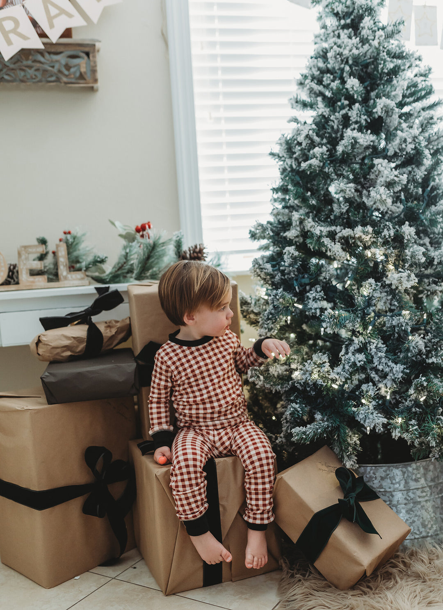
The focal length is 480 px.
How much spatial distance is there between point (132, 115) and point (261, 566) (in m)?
1.49

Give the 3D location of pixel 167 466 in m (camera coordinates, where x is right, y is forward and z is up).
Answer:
(-0.13, 1.14, -0.39)

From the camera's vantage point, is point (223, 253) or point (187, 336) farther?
point (223, 253)

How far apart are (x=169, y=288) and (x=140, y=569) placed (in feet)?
2.46

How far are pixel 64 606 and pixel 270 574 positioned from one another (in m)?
0.50

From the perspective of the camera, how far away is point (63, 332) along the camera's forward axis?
4.17 feet

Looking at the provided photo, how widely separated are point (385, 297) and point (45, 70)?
1296mm

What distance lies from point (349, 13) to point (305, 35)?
27.1 inches

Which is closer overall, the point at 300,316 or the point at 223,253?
the point at 300,316

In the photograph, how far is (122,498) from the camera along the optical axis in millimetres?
1306

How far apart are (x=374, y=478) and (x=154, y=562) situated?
587mm

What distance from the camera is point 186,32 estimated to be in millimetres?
1711

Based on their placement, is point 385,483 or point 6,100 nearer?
point 385,483

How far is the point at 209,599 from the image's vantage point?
3.66 ft

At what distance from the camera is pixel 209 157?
1.83 m

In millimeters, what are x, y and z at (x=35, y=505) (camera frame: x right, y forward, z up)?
(-461, 1183, -495)

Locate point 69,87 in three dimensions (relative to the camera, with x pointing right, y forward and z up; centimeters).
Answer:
(-53, 167, 76)

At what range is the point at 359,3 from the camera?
122 cm

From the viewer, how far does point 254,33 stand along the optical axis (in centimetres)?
181

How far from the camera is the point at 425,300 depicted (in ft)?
4.06

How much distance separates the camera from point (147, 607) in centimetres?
110
